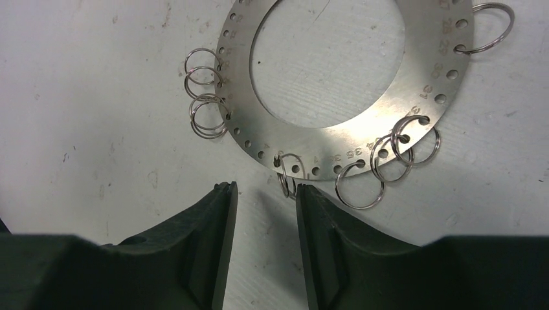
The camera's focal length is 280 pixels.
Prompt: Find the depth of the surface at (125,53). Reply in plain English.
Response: Along the camera's viewing axis, the surface at (125,53) is 23 cm out.

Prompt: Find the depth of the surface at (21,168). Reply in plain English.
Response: Along the camera's viewing axis, the surface at (21,168) is 28 cm out.

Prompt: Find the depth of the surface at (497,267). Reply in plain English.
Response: Along the camera's viewing axis, the surface at (497,267) is 3 cm out.

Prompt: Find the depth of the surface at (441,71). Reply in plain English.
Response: Along the camera's viewing axis, the surface at (441,71) is 13 cm out.

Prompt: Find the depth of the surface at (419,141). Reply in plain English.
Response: Along the camera's viewing axis, the surface at (419,141) is 13 cm out.

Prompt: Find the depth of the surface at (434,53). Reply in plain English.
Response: Along the camera's viewing axis, the surface at (434,53) is 13 cm out.

